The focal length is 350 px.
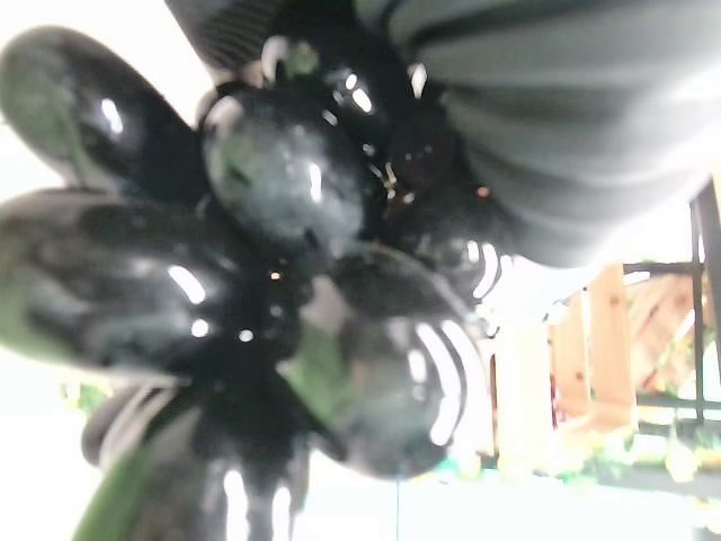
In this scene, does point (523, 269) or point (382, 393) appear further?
point (523, 269)

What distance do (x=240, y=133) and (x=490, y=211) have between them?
49 mm

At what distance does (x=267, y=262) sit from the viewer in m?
0.070

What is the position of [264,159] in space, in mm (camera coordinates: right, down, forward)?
(-18, -23, 61)

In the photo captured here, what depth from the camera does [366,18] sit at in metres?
0.066

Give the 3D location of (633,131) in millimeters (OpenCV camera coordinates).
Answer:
(38, -23, 51)

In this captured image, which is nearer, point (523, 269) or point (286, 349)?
point (286, 349)

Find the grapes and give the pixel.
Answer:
(283, 293)

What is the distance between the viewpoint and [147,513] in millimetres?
52

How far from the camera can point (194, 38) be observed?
81 millimetres

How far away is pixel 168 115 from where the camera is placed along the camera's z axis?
6.8 centimetres

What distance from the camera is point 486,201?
0.072 m

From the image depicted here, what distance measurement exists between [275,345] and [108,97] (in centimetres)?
5.1

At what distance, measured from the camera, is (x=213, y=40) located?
8.1cm

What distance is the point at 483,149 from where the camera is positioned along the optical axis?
6.3cm

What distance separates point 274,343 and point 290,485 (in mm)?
25

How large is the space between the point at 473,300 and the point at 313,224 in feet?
0.123
